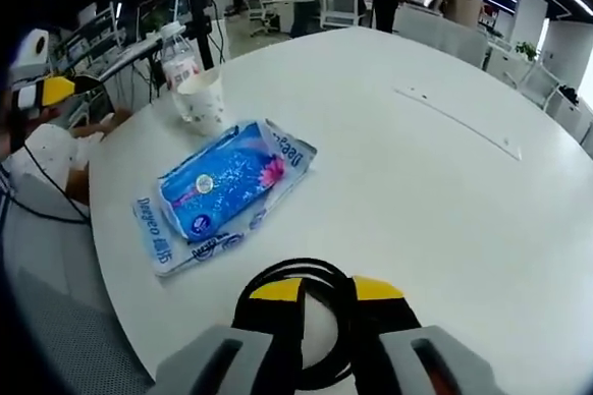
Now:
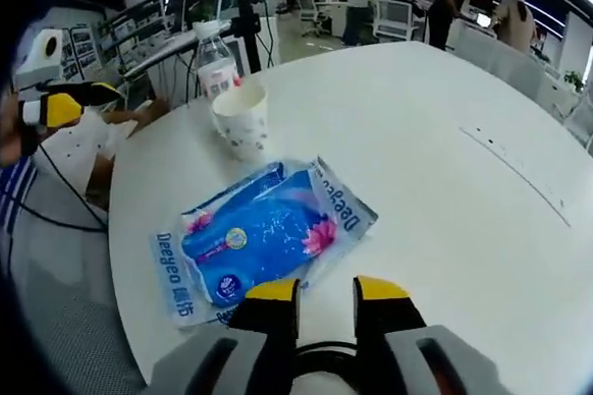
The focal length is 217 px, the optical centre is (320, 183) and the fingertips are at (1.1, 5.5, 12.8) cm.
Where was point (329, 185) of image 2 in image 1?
[276, 136]
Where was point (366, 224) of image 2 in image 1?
[308, 158]
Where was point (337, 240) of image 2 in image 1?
[286, 174]
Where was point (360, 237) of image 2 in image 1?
[305, 170]
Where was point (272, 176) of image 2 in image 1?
[230, 137]
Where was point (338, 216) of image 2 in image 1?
[286, 156]
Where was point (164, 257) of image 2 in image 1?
[145, 215]
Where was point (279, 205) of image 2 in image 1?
[237, 153]
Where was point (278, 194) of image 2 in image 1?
[235, 145]
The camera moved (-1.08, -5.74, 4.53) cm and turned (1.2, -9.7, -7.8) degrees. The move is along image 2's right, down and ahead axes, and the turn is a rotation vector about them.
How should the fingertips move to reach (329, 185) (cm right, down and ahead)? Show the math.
Match in image 1: (276, 136)
Lens distortion: too large to triangulate
Estimated depth ≈ 21.6 cm
Right of the camera = (x − centre x) × depth ÷ focal length = (329 − 320) × 21.6 ÷ 217 = 0.9 cm
Down from the camera = (y − centre y) × depth ÷ focal length = (185 − 183) × 21.6 ÷ 217 = 0.2 cm
From the fingertips = (right, down, depth) − fingertips = (0.9, 0.2, 21.6) − (1.1, 5.5, 12.8) = (-0.2, -5.3, 8.8) cm
Is that point where the fingertips would close? no
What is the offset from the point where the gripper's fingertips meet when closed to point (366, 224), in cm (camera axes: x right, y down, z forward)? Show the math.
Match in image 1: (308, 158)
Lens distortion: small
Without the rotation = (308, 158) rotated by (-1.2, 9.7, 7.8) degrees = (348, 164)
Shift in y = 164 − 224 = -60 px
Pixels from centre = 164 − 183 = -19 px
Depth = (focal length × move down − pixels from centre × move ahead) ÷ shift = (217 × (-5.74) − (-19) × 4.53) ÷ (-60) = (-1245.58 − (-86.07)) ÷ (-60) = -1159.51 ÷ (-60) = 19.3 cm
Right of the camera ≈ 4.2 cm
Down from the camera ≈ 3.8 cm
From the fingertips = (right, down, depth) − fingertips = (4.2, 3.8, 19.3) − (1.1, 5.5, 12.8) = (3.1, -1.7, 6.5) cm
Is that point where the fingertips would close? no
